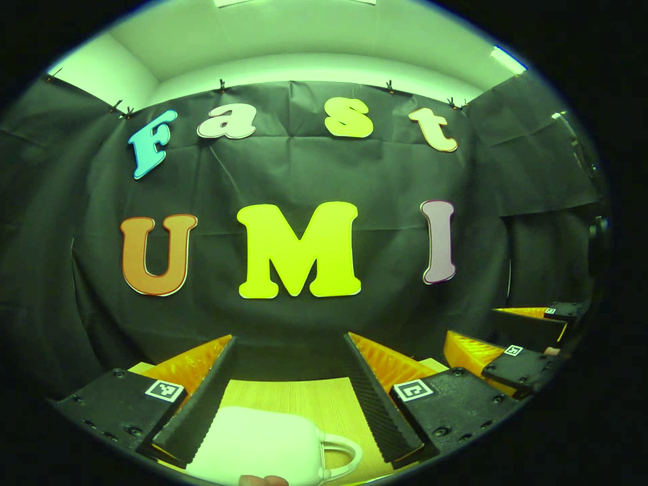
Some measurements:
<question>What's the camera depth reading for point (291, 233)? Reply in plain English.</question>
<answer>The estimated depth of point (291, 233) from the camera is 548 mm.</answer>
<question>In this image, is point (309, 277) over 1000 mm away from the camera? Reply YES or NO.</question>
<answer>NO</answer>
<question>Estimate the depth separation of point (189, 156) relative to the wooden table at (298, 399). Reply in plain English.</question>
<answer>Taking the wooden table at (298, 399) as the reference, point (189, 156) is farther away by 109 mm.</answer>
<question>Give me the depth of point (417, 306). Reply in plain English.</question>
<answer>The distance from the camera to point (417, 306) comes out to 587 mm.</answer>
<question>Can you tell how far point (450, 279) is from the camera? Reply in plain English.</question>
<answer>The range from the camera to point (450, 279) is 610 mm.</answer>
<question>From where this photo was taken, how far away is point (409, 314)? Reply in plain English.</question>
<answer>In camera coordinates, point (409, 314) has a depth of 579 mm.</answer>
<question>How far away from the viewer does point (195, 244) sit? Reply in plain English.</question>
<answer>Looking through the camera, point (195, 244) is about 520 mm away.</answer>
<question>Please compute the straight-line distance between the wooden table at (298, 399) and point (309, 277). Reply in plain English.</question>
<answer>From the wooden table at (298, 399) to point (309, 277) it is 399 mm.</answer>
